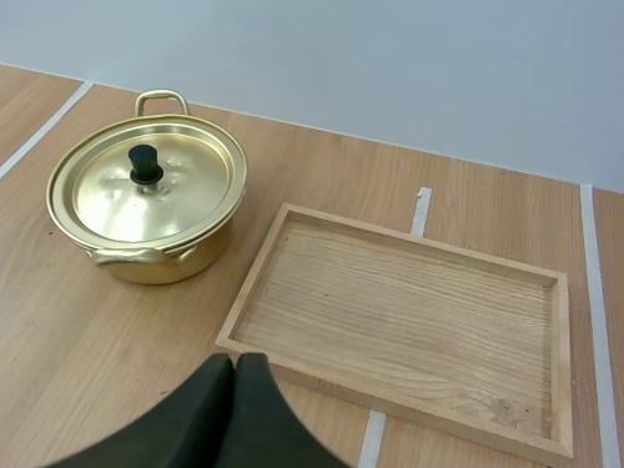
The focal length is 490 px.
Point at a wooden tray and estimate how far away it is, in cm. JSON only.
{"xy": [436, 335], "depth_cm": 39.5}
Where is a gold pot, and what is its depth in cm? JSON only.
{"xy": [147, 194], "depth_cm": 40.1}
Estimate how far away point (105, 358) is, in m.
0.389
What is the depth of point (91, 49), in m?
0.593
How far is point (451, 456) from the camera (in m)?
0.343
